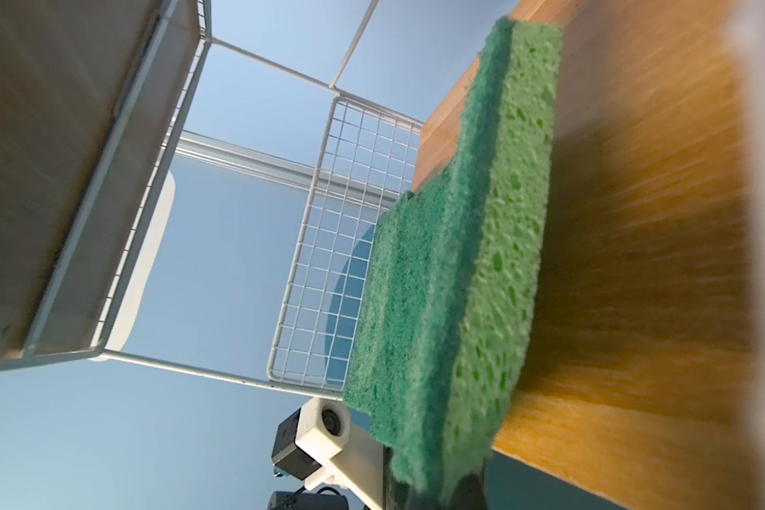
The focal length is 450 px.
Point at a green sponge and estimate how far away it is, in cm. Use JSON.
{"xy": [451, 283], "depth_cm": 9.5}
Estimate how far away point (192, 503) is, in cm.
70.7
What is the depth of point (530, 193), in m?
0.102
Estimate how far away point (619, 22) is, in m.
0.125
